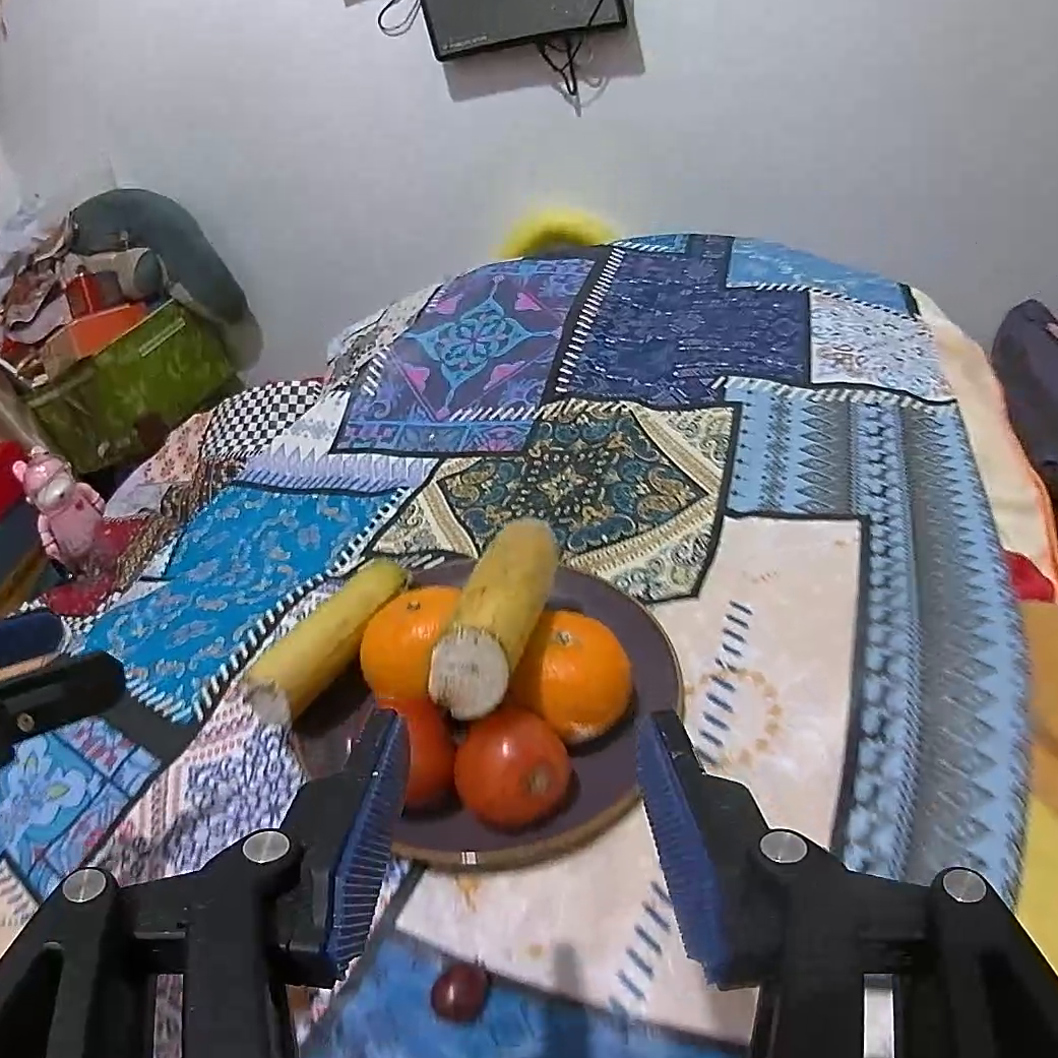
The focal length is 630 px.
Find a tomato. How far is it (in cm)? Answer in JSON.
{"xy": [511, 771], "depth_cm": 24.0}
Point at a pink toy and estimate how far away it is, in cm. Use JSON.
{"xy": [70, 510], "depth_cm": 85.9}
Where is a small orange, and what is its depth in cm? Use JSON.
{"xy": [573, 675], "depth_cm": 27.1}
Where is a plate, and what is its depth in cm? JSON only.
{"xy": [454, 841], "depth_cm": 24.6}
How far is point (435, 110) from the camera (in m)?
1.080
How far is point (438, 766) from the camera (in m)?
0.252
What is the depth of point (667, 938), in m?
0.210
